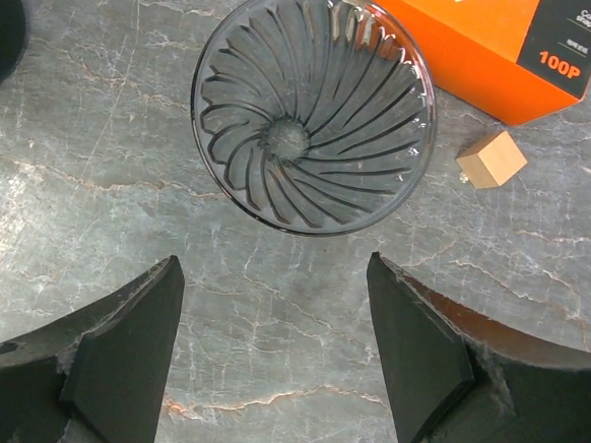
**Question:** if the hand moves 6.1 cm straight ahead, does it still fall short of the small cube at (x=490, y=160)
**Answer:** Yes

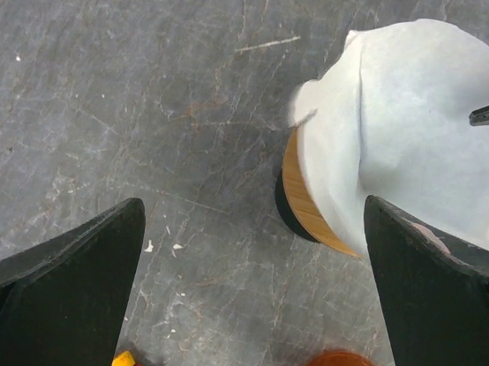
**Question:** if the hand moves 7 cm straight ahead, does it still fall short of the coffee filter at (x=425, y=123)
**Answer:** No

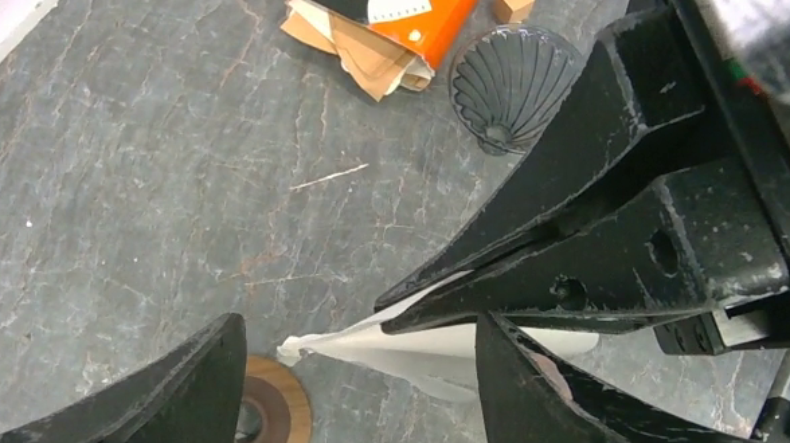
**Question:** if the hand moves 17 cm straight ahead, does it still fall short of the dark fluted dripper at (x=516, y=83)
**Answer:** Yes

